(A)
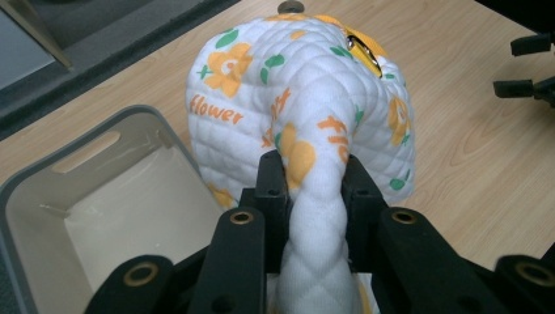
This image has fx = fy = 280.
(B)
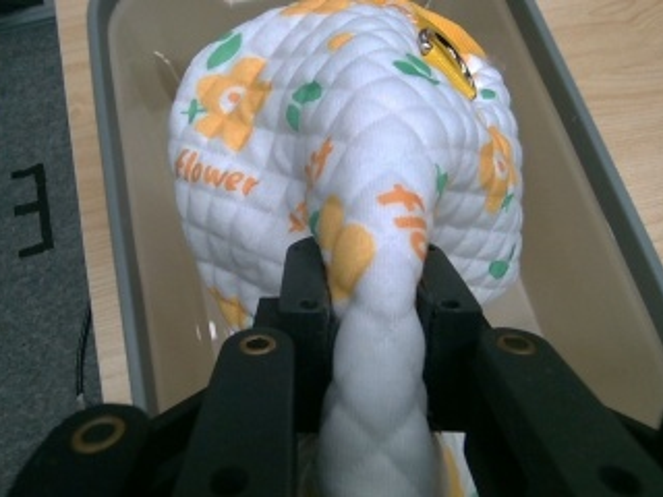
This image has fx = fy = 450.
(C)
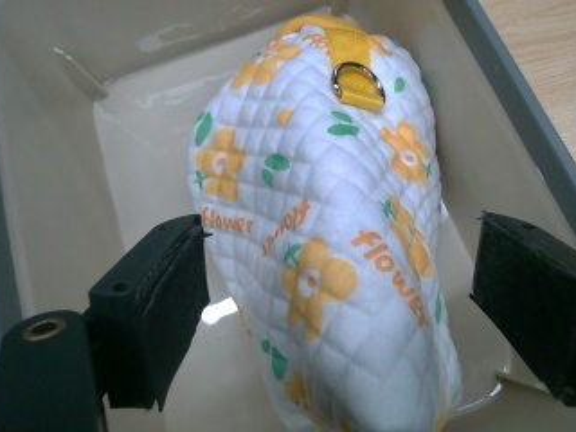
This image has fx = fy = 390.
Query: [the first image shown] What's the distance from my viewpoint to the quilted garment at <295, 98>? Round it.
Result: Approximately 9 cm.
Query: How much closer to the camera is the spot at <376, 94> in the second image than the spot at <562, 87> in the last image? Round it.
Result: 13 cm.
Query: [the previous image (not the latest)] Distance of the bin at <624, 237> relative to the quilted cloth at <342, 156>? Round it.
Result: Approximately 14 cm.
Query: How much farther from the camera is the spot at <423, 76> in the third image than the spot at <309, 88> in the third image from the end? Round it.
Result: 9 cm.
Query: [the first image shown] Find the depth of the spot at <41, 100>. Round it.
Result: Approximately 119 cm.
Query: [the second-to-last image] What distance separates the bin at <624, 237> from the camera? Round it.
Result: Approximately 17 cm.
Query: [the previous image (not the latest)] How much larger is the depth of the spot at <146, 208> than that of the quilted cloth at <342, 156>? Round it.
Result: Approximately 11 cm.
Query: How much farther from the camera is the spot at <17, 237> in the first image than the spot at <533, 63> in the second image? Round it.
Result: 9 cm.
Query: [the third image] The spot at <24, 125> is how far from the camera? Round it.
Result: Approximately 17 cm.
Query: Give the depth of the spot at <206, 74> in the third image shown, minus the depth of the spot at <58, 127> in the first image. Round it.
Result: -20 cm.
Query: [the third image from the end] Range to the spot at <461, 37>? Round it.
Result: Approximately 46 cm.
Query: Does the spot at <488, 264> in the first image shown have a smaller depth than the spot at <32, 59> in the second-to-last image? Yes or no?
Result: Yes.
